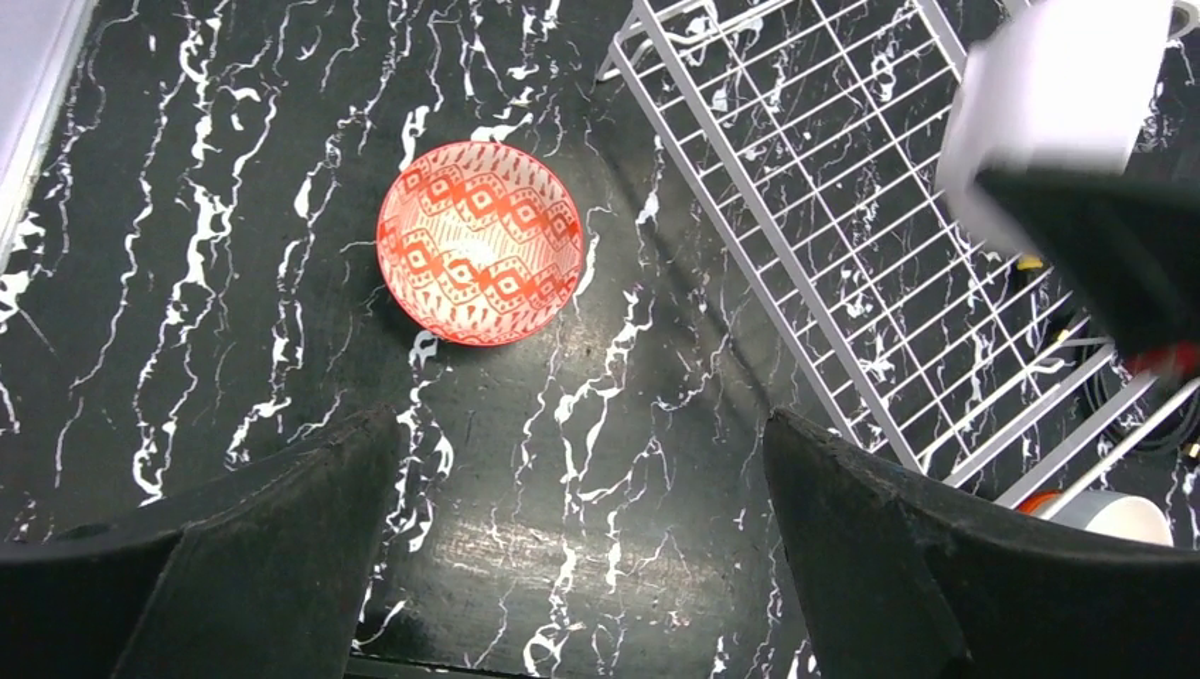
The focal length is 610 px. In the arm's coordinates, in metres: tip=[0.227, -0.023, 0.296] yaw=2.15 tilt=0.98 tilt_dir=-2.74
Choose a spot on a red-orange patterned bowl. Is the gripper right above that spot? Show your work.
Red-orange patterned bowl: pixel (481, 232)
Going straight down, the gripper lands at: (482, 402)
Error right in the image ≈ -0.005 m
Error up in the image ≈ 0.110 m
Image right, in the arm's axes = (cos(yaw), sin(yaw)) = (cos(2.15), sin(2.15)) = (-0.547, 0.837)
Image up, in the arm's axes = (-sin(yaw), cos(yaw)) = (-0.837, -0.547)
Move = error right * image right + error up * image up = -0.005 * (-0.547, 0.837) + 0.110 * (-0.837, -0.547) = (-0.089, -0.064) m
Target = tip + move = (0.227, -0.023) + (-0.089, -0.064) = (0.138, -0.087) m
Length of the move = sqrt((-0.089)^2 + (-0.064)^2) = 0.110 m
Lined up (within 0.02 m)? 0.110 >= 0.02, so no
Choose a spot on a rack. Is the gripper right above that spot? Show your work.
Rack: pixel (793, 91)
Going straight down, the gripper lands at: (482, 402)
Error right in the image ≈ 0.246 m
Error up in the image ≈ 0.252 m
Image right, in the arm's axes = (cos(yaw), sin(yaw)) = (cos(2.15), sin(2.15)) = (-0.547, 0.837)
Image up, in the arm's axes = (-sin(yaw), cos(yaw)) = (-0.837, -0.547)
Move = error right * image right + error up * image up = 0.246 * (-0.547, 0.837) + 0.252 * (-0.837, -0.547) = (-0.345, 0.068) m
Target = tip + move = (0.227, -0.023) + (-0.345, 0.068) = (-0.118, 0.045) m
Length of the move = sqrt((-0.345)^2 + 0.068^2) = 0.352 m
Lined up (within 0.02 m)? 0.352 >= 0.02, so no
